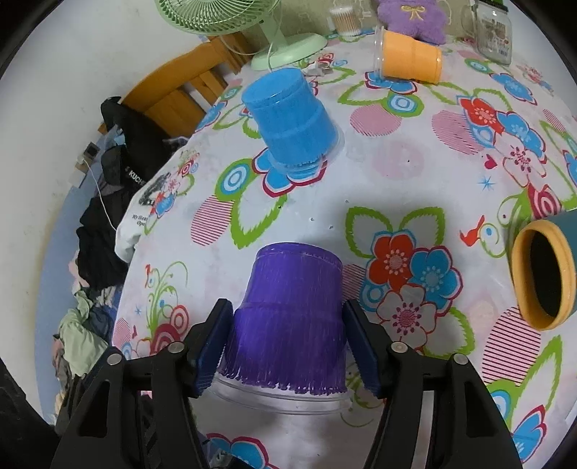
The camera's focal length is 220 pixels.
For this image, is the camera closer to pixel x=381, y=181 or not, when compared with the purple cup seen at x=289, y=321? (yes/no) no
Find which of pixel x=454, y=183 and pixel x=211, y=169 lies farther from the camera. pixel x=211, y=169
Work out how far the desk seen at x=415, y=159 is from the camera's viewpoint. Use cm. 15.5 cm
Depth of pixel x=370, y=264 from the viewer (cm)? 14.3 cm
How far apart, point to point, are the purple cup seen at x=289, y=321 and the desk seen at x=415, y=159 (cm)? 16.4 cm
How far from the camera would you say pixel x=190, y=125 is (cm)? 72.6 cm
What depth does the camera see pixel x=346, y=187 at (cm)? 17.2 cm
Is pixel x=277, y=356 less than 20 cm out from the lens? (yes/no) yes
